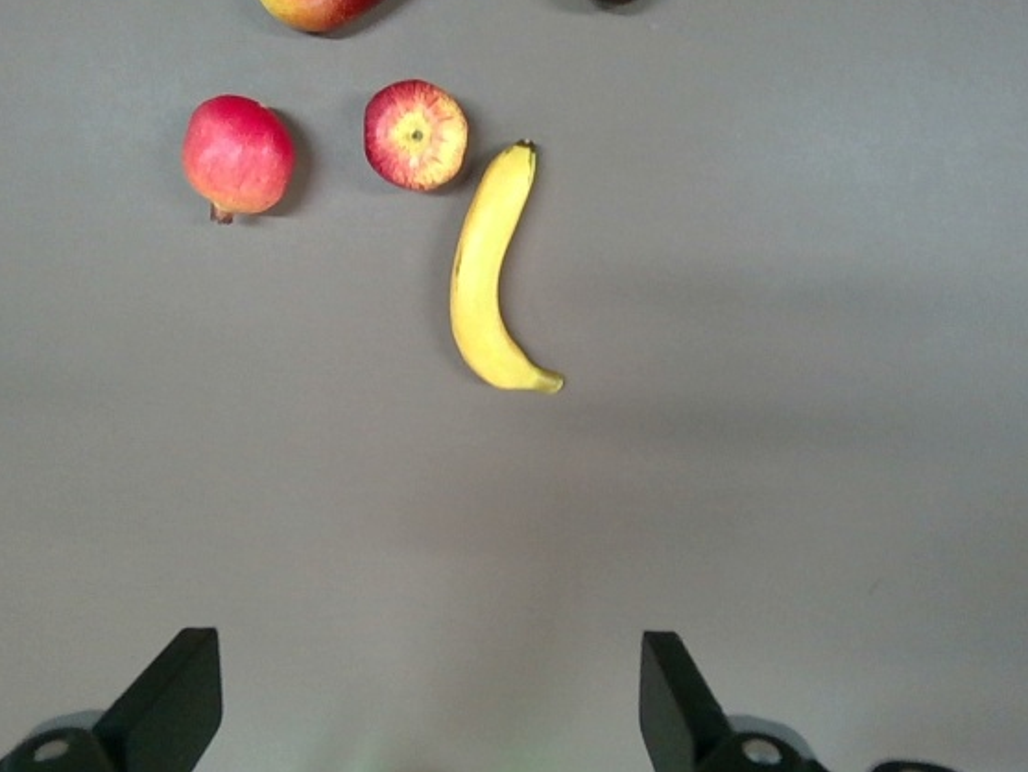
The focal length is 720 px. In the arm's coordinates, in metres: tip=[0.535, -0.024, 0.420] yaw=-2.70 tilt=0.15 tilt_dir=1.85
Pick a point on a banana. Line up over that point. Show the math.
Banana: pixel (488, 348)
Where the gripper would land: (472, 357)
Gap right in the picture ~ 0.012 m
Gap up in the picture ~ 0.007 m
Picture right, in the arm's axes = (cos(yaw), sin(yaw)) = (cos(-2.70), sin(-2.70)) = (-0.904, -0.427)
Picture up, in the arm's axes = (-sin(yaw), cos(yaw)) = (0.427, -0.904)
Move = gap right * picture right + gap up * picture up = 0.012 * (-0.904, -0.427) + 0.007 * (0.427, -0.904) = (-0.008, -0.011) m
New position = tip + move = (0.535, -0.024) + (-0.008, -0.011) = (0.527, -0.035) m
Distance to move = sqrt((-0.008)**2 + (-0.011)**2) = 0.014 m
Already lined up (within 0.02 m)? 0.014 < 0.02, so yes
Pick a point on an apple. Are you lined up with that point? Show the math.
Apple: pixel (418, 126)
Where the gripper would land: (472, 357)
Gap right in the picture ~ -0.031 m
Gap up in the picture ~ 0.163 m
Picture right, in the arm's axes = (cos(yaw), sin(yaw)) = (cos(-2.70), sin(-2.70)) = (-0.904, -0.427)
Picture up, in the arm's axes = (-sin(yaw), cos(yaw)) = (0.427, -0.904)
Move = gap right * picture right + gap up * picture up = -0.031 * (-0.904, -0.427) + 0.163 * (0.427, -0.904) = (0.098, -0.134) m
New position = tip + move = (0.535, -0.024) + (0.098, -0.134) = (0.633, -0.158) m
Distance to move = sqrt(0.098**2 + (-0.134)**2) = 0.166 m
Lined up (within 0.02 m)? 0.166 >= 0.02, so no
